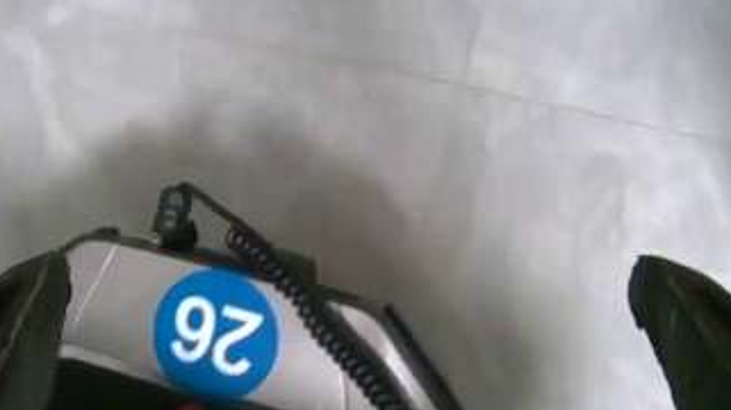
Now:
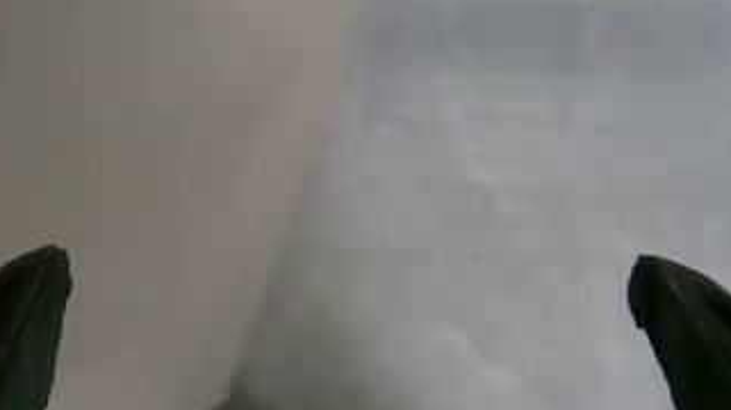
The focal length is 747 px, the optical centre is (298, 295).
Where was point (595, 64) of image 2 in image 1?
out of view
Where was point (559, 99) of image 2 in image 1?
out of view
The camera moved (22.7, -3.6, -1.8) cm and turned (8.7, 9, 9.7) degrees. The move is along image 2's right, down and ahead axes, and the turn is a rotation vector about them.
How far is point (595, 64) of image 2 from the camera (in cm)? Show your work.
Match in image 1: out of view, so can't triangulate
Depth by eye: about 75.9 cm
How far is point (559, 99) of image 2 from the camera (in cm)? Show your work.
Match in image 1: out of view, so can't triangulate
Depth by eye: about 76.0 cm
